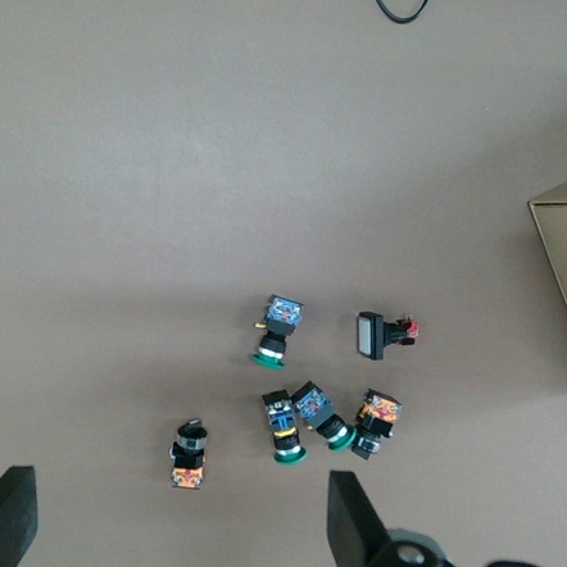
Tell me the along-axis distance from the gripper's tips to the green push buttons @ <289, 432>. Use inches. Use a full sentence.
Looking down the gripper's axis, the fingertips are behind the green push buttons @ <289, 432> by 14.8 inches.

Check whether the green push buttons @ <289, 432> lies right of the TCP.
Yes.

